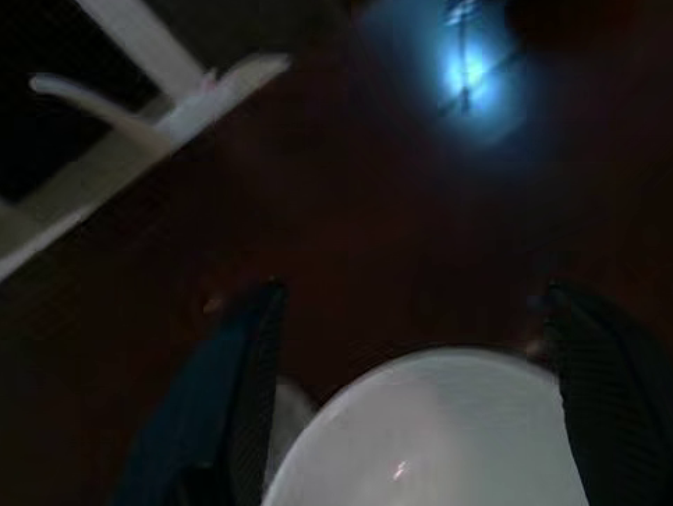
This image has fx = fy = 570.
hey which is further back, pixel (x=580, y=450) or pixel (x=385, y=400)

pixel (x=385, y=400)

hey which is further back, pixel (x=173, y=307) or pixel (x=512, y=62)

pixel (x=173, y=307)

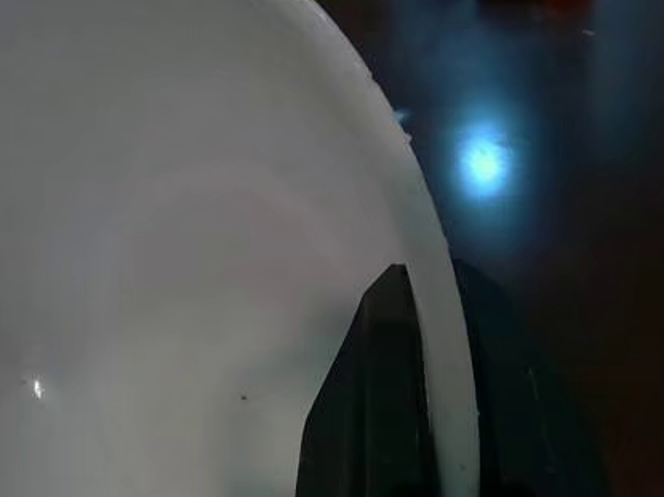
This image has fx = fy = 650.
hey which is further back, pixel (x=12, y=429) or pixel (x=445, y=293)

pixel (x=12, y=429)

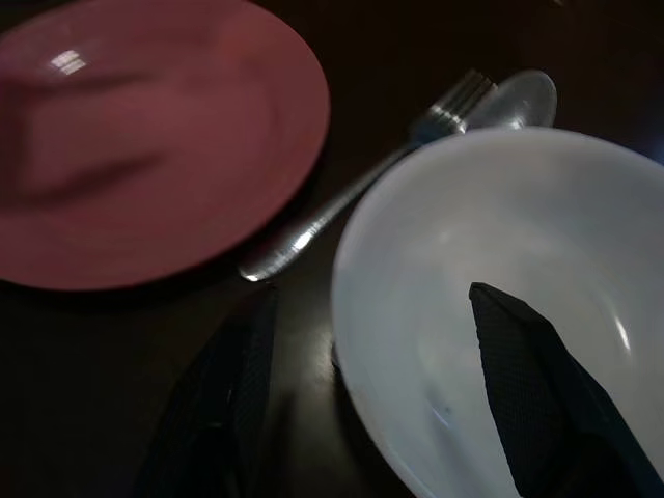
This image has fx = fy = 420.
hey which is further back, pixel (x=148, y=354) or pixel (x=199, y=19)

pixel (x=199, y=19)

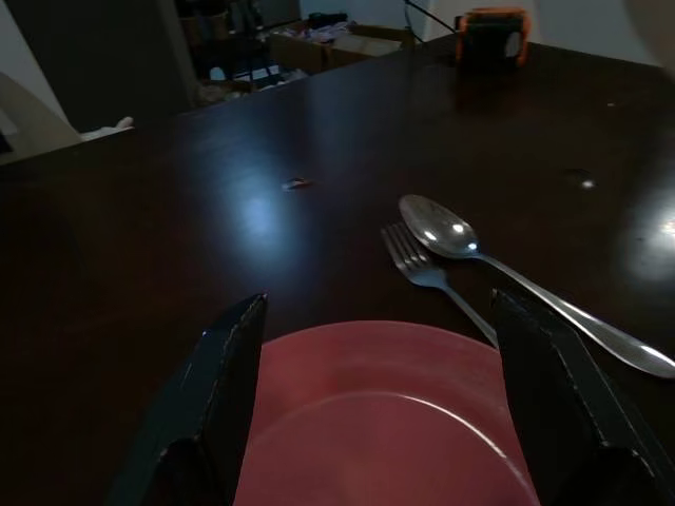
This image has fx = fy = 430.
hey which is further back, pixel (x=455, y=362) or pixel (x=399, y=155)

pixel (x=399, y=155)

